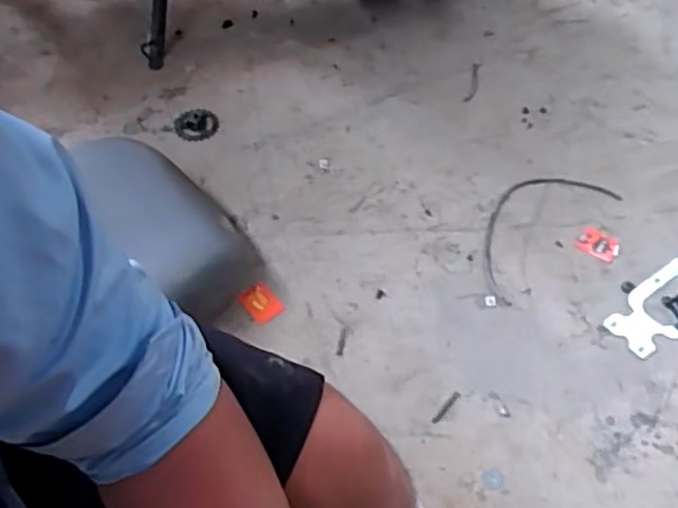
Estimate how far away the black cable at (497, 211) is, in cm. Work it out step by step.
Opposite edges: (496, 300), (612, 191)
Real size ≈ 28.1 cm
Size in pixels = √((612 − 496)² + (300 − 191)²) = 159 px
Focal length ≈ 700 px
Depth = focal length × real size / size in pixels = 700 × 28.1 / 159 = 123.7 cm
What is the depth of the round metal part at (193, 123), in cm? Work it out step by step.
Opposite edges: (173, 125), (219, 125)
Real size ≈ 8.7 cm
Size in pixels = 219 − 173 = 46 px
Depth = focal length × real size / size in pixels = 700 × 8.7 / 46 = 132.4 cm
